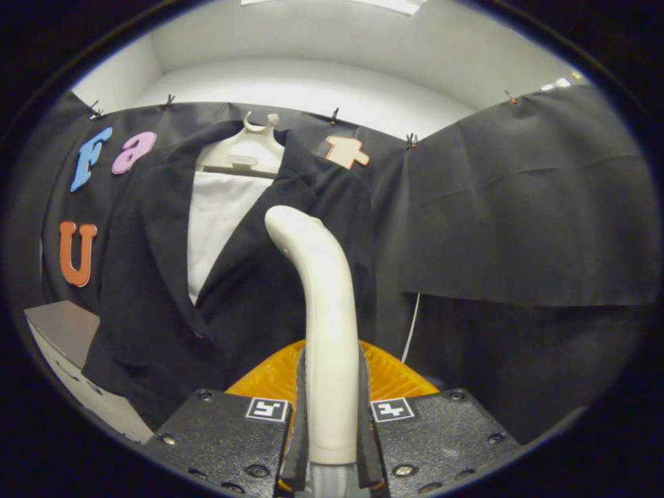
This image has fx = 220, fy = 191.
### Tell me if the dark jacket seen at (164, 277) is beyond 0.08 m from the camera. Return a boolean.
true

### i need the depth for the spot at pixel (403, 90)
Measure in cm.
approximately 99.2 cm

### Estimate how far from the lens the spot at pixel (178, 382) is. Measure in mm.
approximately 168 mm

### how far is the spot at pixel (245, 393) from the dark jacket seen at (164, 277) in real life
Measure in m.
approximately 0.179 m

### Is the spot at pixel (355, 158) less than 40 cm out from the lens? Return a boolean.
false

